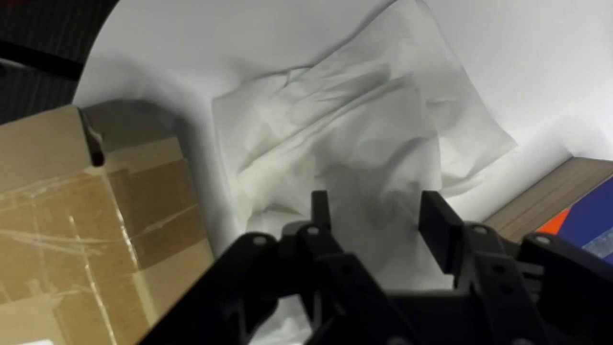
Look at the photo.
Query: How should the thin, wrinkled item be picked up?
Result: Pinch a raised fold gently
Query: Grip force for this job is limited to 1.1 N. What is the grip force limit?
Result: The grip force limit is 1.1 N.
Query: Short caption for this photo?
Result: Gripper above crumpled white material
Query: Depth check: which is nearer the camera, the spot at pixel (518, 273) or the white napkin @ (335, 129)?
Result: spot at pixel (518, 273)
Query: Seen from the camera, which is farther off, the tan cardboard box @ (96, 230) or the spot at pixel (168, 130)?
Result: spot at pixel (168, 130)
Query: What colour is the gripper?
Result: Black
